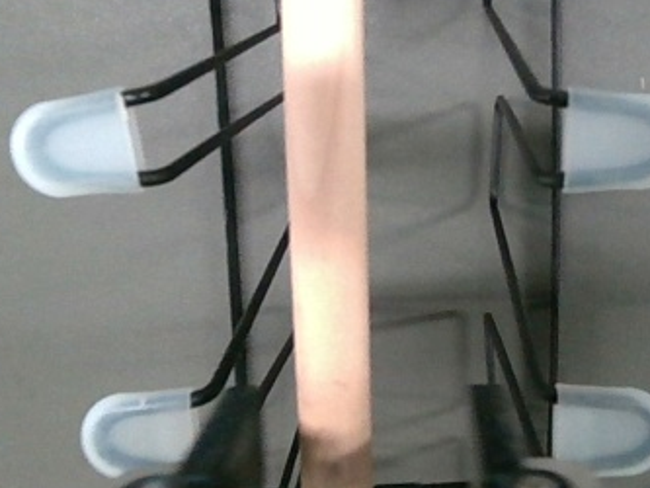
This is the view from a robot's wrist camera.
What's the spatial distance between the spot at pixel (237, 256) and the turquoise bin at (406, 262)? I don't see any turquoise bin in this image.
